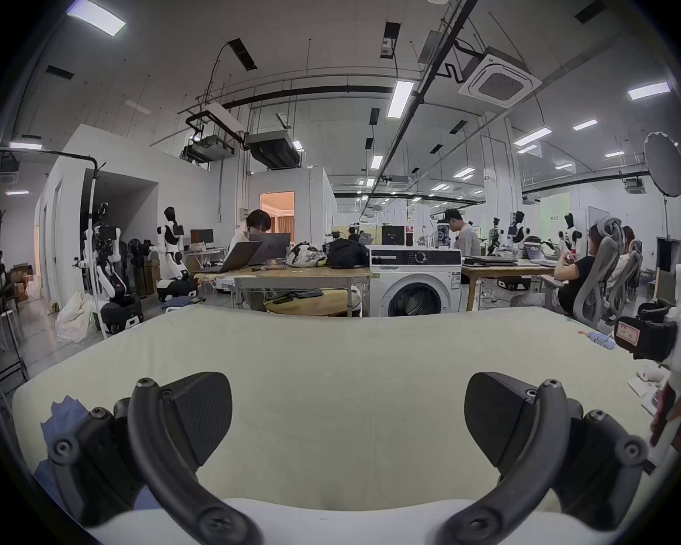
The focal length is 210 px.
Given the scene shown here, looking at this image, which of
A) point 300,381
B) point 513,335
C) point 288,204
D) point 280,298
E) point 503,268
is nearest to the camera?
point 300,381

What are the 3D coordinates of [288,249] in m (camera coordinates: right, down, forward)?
(-0.326, -0.142, 1.278)

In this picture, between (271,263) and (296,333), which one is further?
(271,263)

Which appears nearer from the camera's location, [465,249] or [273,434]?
[273,434]

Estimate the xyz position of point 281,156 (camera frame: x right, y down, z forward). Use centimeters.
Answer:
(-156.3, -301.6, 481.9)

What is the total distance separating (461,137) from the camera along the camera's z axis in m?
6.311

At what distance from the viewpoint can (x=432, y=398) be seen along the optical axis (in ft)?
1.213

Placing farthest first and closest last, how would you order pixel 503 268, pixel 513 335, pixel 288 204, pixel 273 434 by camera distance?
pixel 288 204, pixel 503 268, pixel 513 335, pixel 273 434

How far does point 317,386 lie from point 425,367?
0.284 meters

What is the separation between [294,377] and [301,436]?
19.0cm

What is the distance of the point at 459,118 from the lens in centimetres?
510.5

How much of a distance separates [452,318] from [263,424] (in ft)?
2.725

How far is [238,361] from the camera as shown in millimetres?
518

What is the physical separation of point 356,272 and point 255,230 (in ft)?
3.273

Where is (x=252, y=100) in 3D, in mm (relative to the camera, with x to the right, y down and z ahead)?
(-1727, -3306, 2914)

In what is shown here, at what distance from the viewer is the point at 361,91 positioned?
9.191 ft

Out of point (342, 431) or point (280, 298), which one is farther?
point (280, 298)

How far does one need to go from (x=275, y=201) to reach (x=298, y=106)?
313.7cm

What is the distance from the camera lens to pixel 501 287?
134.91 inches

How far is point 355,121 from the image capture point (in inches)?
240.07

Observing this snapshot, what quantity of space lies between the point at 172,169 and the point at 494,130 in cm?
909.5

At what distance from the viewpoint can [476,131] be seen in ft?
14.423

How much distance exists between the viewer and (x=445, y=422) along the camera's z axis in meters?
0.295
